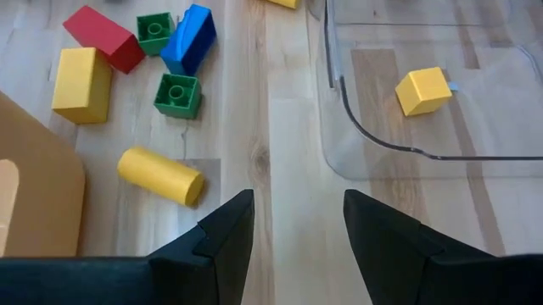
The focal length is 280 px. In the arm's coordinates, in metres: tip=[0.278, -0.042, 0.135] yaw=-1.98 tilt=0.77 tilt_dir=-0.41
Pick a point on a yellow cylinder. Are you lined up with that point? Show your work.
Yellow cylinder: pixel (159, 174)
Going straight down, the gripper lands at: (286, 241)
Offset right in the picture ~ -0.100 m
Offset up in the picture ~ 0.045 m
Picture right, in the arm's axes = (cos(yaw), sin(yaw)) = (cos(-1.98), sin(-1.98)) = (-0.398, -0.917)
Picture up, in the arm's axes = (-sin(yaw), cos(yaw)) = (0.917, -0.398)
Move = offset right * picture right + offset up * picture up = -0.100 * (-0.398, -0.917) + 0.045 * (0.917, -0.398) = (0.081, 0.074) m
Goal = tip + move = (0.278, -0.042) + (0.081, 0.074) = (0.359, 0.032) m
Distance to move = sqrt(0.081**2 + 0.074**2) = 0.110 m
Lined up (within 0.02 m)? 0.110 >= 0.02, so no
